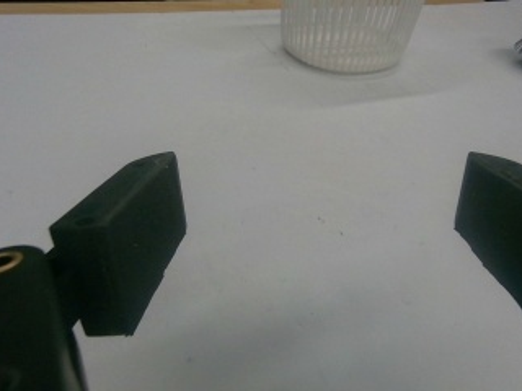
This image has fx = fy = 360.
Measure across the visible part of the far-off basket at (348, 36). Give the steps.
Actual size ≈ 11.8 cm
Edges: (283, 36), (410, 36)
Size in pixels = 410 - 283 = 127 px
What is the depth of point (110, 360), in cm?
13.0
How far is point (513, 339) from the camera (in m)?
0.16
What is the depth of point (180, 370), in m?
0.13
